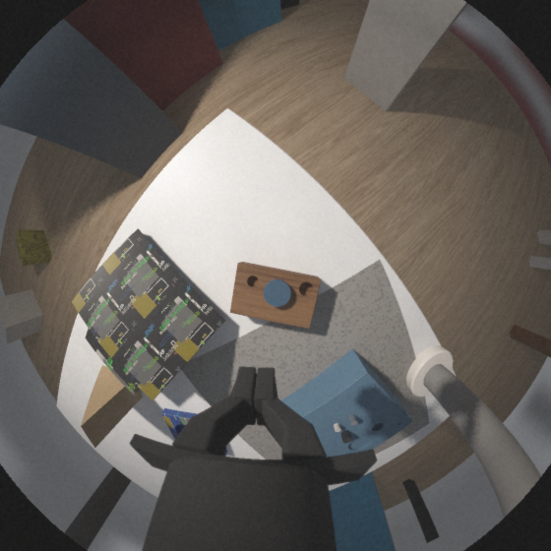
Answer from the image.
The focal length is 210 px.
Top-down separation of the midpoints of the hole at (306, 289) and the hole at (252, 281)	5.9 centimeters
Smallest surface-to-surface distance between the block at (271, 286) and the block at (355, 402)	7.4 centimeters
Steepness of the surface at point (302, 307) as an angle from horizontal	0°
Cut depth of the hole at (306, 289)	0.9 centimeters
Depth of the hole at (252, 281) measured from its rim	0.7 centimeters
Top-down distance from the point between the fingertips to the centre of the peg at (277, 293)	2.3 centimeters
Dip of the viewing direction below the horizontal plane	82°
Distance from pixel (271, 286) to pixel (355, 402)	17.3 centimeters
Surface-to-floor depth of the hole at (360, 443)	0.5 centimeters
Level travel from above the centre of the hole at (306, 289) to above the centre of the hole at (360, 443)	24.3 centimeters
